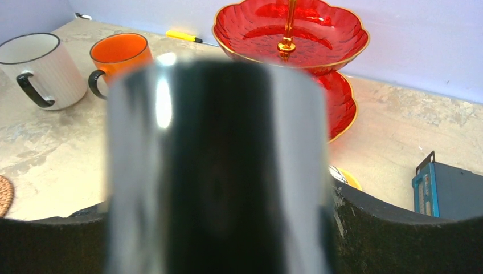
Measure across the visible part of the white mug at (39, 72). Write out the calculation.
True size: about 8.8 cm
Edge pixels: (18, 85), (69, 54)
Size in pixels = sqrt((69 - 18)^2 + (85 - 54)^2) = 60 px
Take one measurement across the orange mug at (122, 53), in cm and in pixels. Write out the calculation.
True size: about 11.6 cm
Edge pixels: (88, 81), (143, 36)
Size in pixels = sqrt((143 - 88)^2 + (81 - 36)^2) = 71 px
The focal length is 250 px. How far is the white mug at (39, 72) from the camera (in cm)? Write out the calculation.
Depth = focal length * true size / size in pixels = 250 * 8.8 / 60 = 36.7 cm
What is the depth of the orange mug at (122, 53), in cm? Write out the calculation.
Depth = focal length * true size / size in pixels = 250 * 11.6 / 71 = 40.8 cm
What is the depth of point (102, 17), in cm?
65.2
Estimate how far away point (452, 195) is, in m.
0.272
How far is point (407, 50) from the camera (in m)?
0.446
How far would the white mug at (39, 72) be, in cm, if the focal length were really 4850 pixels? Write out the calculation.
Depth = focal length * true size / size in pixels = 4850 * 8.8 / 60 = 711.3 cm
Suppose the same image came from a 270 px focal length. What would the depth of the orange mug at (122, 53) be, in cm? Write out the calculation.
Depth = focal length * true size / size in pixels = 270 * 11.6 / 71 = 44.1 cm
